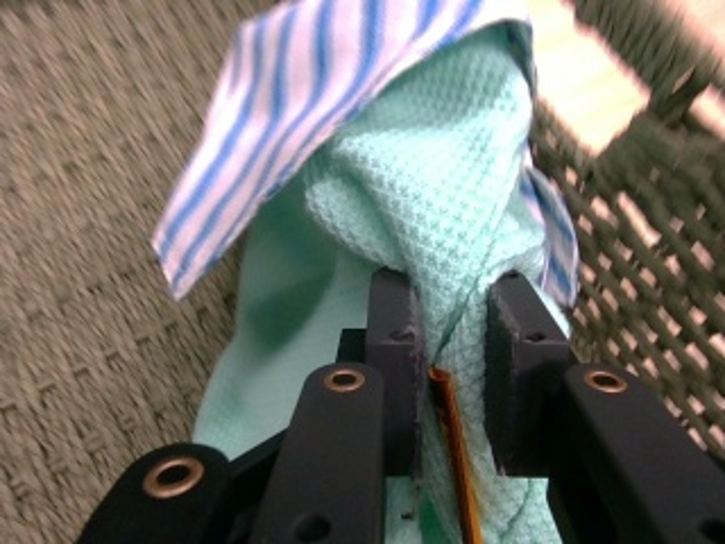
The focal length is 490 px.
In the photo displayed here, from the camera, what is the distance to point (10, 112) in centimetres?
20.1

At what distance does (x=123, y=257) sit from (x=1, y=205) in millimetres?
47

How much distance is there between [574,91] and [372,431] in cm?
25.3

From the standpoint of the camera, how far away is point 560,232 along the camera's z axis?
156 mm

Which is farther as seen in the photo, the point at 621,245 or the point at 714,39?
the point at 714,39

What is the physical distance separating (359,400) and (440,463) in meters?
0.035

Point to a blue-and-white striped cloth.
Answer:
[295,103]

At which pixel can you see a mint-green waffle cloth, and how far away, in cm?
[431,193], 9.5 cm

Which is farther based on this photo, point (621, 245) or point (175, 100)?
point (175, 100)

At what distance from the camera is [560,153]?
152 millimetres

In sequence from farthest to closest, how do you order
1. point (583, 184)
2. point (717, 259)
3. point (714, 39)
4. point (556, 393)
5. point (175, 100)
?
point (714, 39)
point (175, 100)
point (583, 184)
point (717, 259)
point (556, 393)

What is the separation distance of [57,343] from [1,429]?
0.029 meters

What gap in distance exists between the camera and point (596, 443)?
5.8 cm

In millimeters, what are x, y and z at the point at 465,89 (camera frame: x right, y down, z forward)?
(22, -39, 102)

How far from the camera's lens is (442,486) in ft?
0.304

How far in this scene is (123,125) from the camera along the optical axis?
205mm

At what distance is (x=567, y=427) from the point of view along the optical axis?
0.222 ft

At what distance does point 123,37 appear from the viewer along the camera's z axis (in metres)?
0.222

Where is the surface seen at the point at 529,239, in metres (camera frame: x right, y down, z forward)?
(0.036, -0.007, 0.103)
